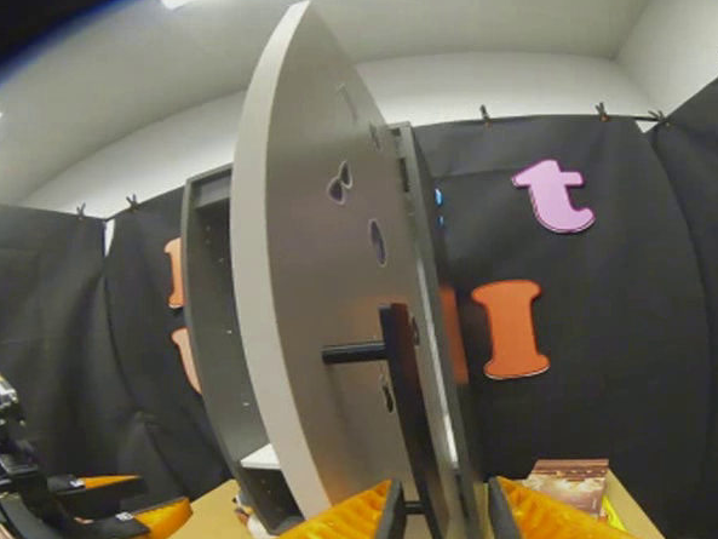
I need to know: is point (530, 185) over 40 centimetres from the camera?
Yes
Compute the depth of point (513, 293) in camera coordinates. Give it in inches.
39.2 inches
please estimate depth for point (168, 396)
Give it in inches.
43.6 inches
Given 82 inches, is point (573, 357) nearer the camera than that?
Yes
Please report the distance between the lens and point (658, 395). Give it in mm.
800 millimetres
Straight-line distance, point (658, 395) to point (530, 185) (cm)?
80.9 centimetres
